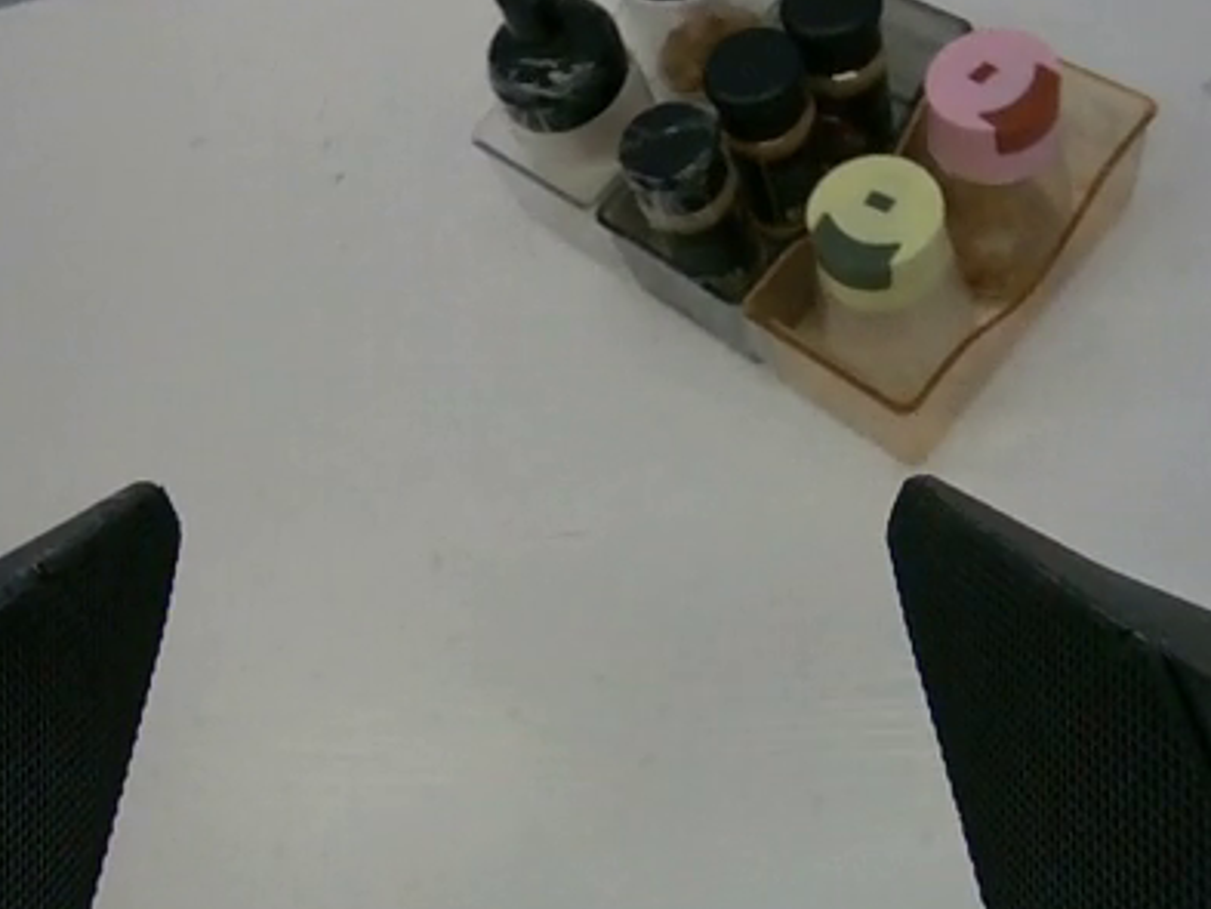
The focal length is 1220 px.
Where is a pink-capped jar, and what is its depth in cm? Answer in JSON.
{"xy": [996, 81], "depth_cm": 42.0}
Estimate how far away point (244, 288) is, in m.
0.640
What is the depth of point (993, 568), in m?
0.118
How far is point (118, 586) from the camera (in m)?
0.132
